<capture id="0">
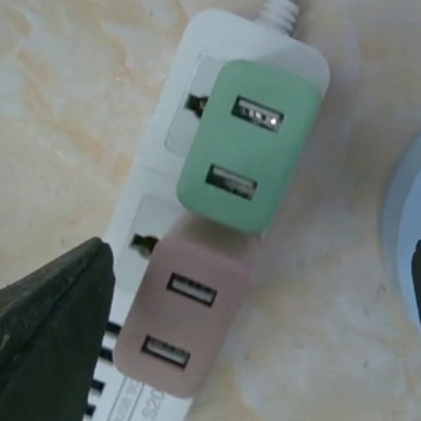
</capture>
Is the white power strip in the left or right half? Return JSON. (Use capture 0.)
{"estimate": "left"}
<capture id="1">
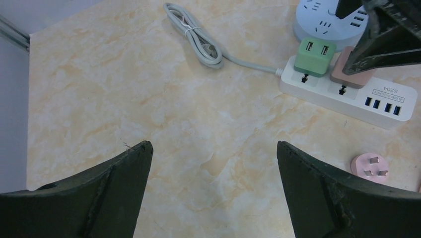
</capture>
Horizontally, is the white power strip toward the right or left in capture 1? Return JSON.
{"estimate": "right"}
